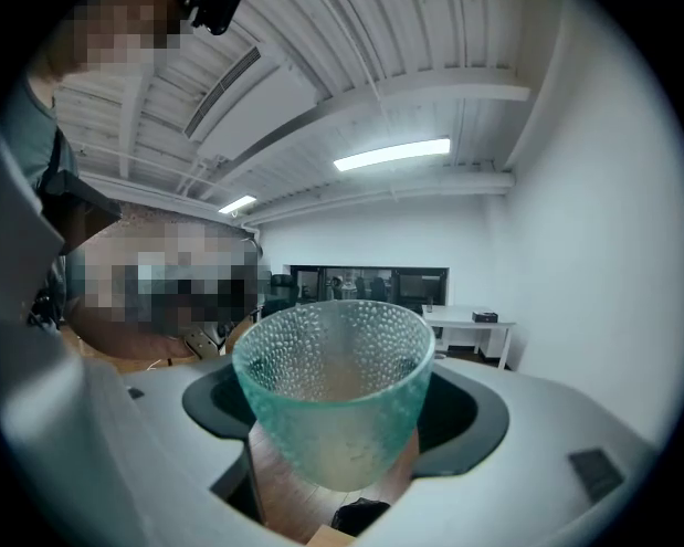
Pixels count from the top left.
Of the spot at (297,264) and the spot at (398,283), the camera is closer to the spot at (398,283).
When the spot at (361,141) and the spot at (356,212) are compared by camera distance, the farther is the spot at (356,212).
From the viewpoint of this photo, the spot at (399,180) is 6.8 feet away.
